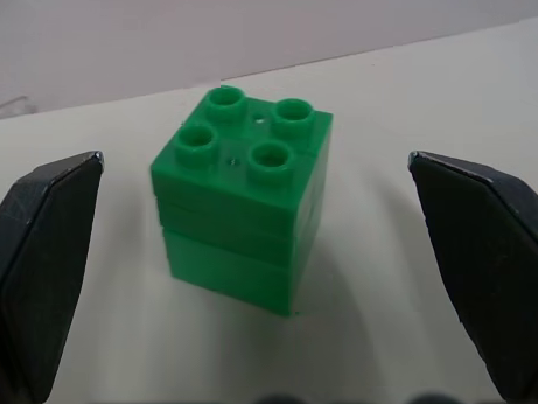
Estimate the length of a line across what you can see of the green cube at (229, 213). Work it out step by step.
True size ~ 4.7 cm
Opposite edges: (206, 288), (264, 100)
Size in pixels = sqrt((264 - 206)**2 + (288 - 100)**2) = 197 px
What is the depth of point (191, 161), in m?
0.092
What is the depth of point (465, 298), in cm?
8.0
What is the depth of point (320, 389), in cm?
9.4
